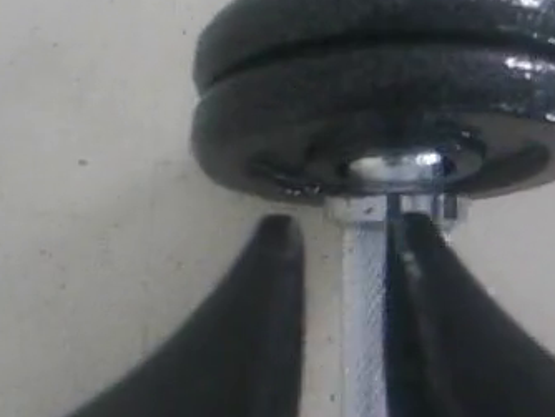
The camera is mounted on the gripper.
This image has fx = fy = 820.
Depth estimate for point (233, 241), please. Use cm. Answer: 23.3 cm
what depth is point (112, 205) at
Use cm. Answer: 23.0 cm
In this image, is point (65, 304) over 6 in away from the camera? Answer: yes
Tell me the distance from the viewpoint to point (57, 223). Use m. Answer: 0.229 m
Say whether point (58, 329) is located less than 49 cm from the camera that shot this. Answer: yes
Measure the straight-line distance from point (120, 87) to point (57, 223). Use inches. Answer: 1.6 in
